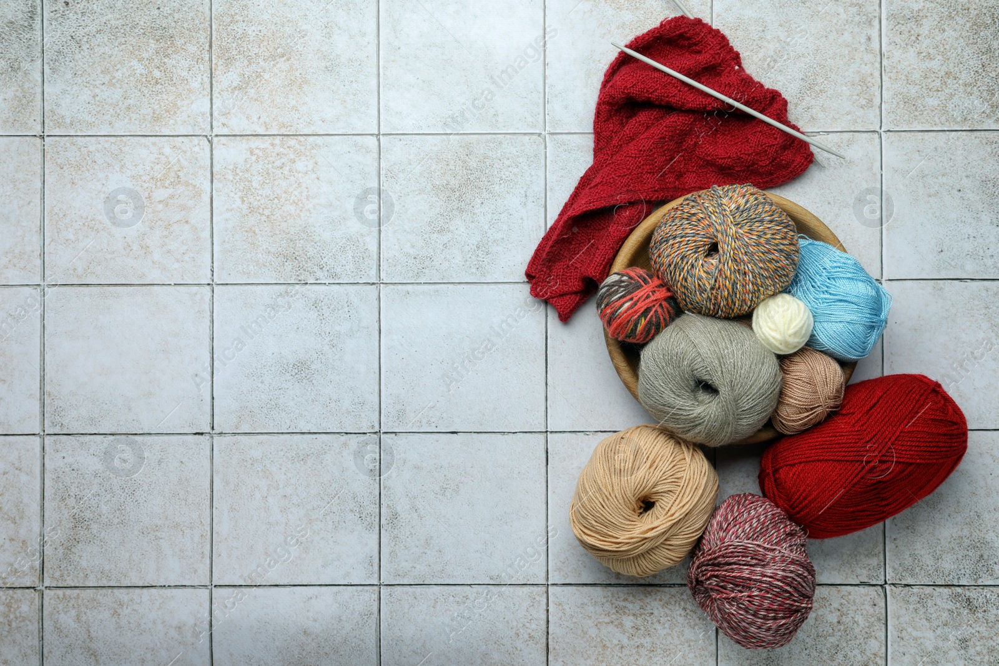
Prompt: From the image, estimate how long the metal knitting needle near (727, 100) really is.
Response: Measured along its longest side, the metal knitting needle near (727, 100) is about 195 mm.

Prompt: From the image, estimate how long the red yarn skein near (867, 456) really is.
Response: Measured along its longest side, the red yarn skein near (867, 456) is about 143 mm.

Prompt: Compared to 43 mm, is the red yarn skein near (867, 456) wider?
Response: yes

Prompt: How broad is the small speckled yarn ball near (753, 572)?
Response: The small speckled yarn ball near (753, 572) measures 86 mm across.

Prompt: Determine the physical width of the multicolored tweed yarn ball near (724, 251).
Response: The breadth of the multicolored tweed yarn ball near (724, 251) is about 98 mm.

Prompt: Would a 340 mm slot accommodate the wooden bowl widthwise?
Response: yes

